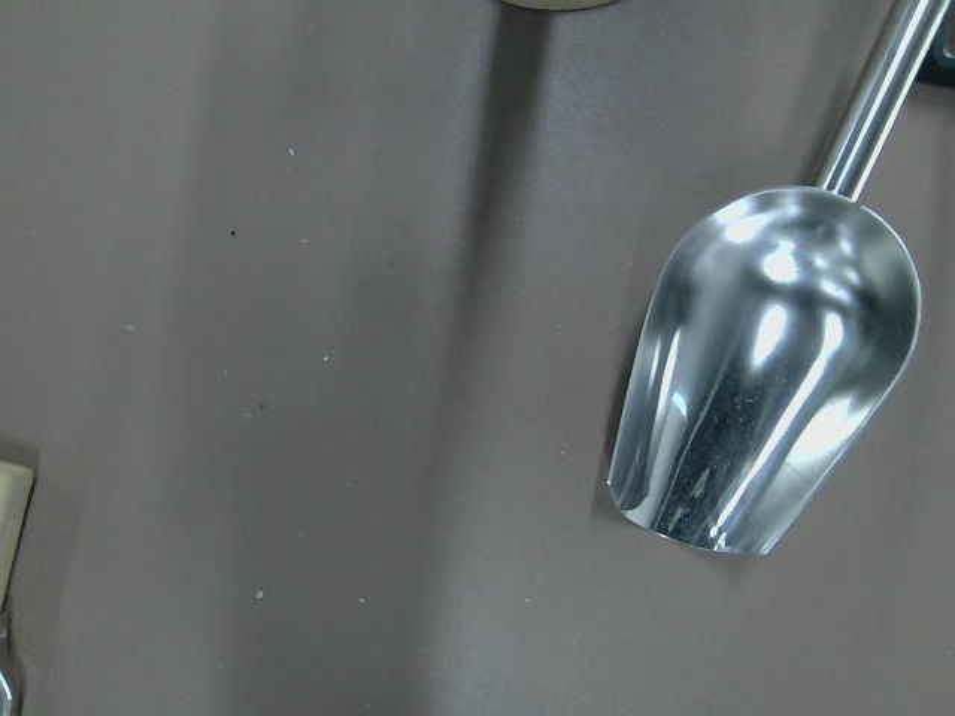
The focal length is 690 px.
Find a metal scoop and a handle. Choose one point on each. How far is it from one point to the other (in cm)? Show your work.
Metal scoop: pixel (781, 328), depth ≈ 27.2 cm
Handle: pixel (893, 63), depth ≈ 26.0 cm
Offset in the image plane ≈ 10.7 cm
Depth offset = 27.2 - 26.0 = 1.2 cm
Distance = √(offset in the image plane² + depth offset²) = √(10.7² + 1.2²) = 10.8 cm
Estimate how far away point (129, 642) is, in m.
0.294
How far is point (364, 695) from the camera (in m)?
0.294
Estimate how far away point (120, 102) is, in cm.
30.5
